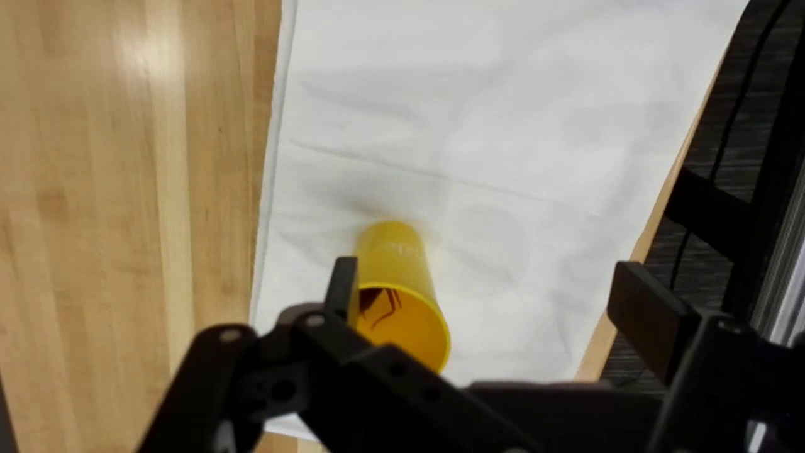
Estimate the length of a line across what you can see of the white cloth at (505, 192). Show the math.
Actual size ≈ 32.3 cm
Endpoints: (263, 192), (658, 192)
Size in the image = 658 − 263 = 395 px
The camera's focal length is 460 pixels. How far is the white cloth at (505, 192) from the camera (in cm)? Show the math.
Distance = focal length × actual size / size in the image = 460 × 32.3 / 395 = 37.6 cm
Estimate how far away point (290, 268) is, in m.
0.407
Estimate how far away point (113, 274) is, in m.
0.420
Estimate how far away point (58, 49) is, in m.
0.348
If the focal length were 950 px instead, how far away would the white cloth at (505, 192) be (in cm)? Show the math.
Distance = focal length × actual size / size in the image = 950 × 32.3 / 395 = 77.7 cm
